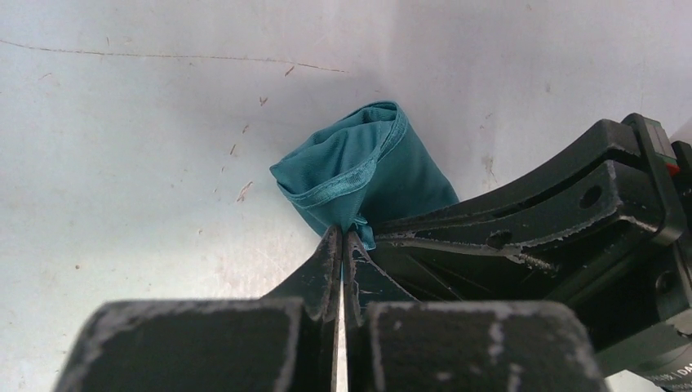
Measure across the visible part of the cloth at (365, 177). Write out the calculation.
Physical size ~ 6.6 cm
Edges: (301, 214), (423, 146)
Size in pixels = sqrt((423 - 301)**2 + (214 - 146)**2) = 140 px
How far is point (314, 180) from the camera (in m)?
0.15
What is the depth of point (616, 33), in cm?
25.7
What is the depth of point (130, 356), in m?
0.03
